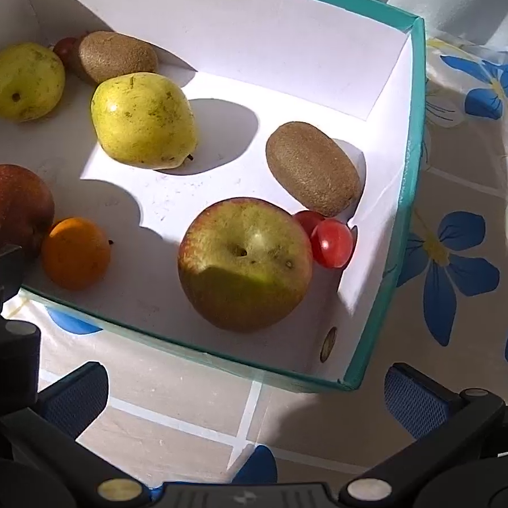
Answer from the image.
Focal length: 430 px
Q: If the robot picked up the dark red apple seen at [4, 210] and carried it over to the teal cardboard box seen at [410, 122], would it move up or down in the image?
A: up
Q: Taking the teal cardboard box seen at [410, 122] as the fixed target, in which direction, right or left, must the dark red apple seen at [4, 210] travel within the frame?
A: right
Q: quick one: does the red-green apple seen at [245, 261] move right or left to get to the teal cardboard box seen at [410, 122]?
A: right
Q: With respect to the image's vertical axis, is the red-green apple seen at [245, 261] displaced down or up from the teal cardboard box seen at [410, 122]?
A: down
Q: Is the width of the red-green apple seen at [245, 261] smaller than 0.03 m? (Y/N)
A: N
